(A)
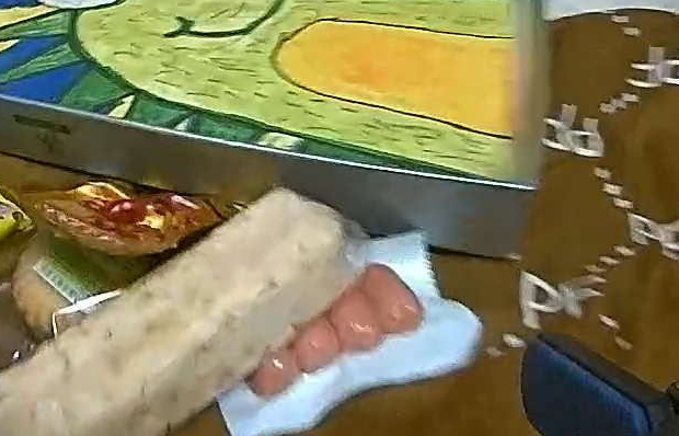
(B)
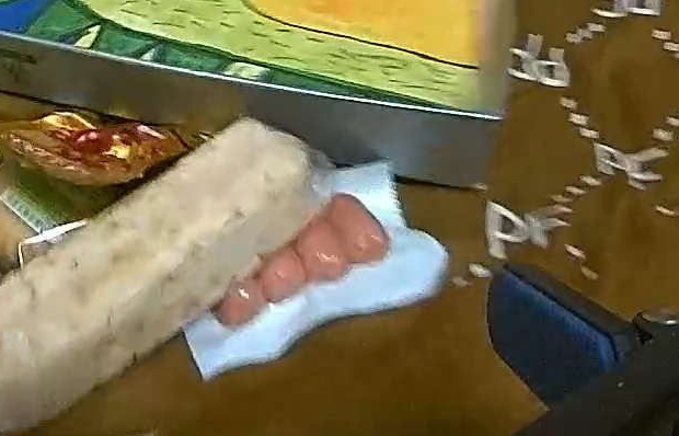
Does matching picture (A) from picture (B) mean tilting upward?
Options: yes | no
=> yes
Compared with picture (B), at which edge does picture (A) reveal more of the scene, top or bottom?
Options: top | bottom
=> top
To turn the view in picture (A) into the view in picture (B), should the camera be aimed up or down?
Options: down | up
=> down
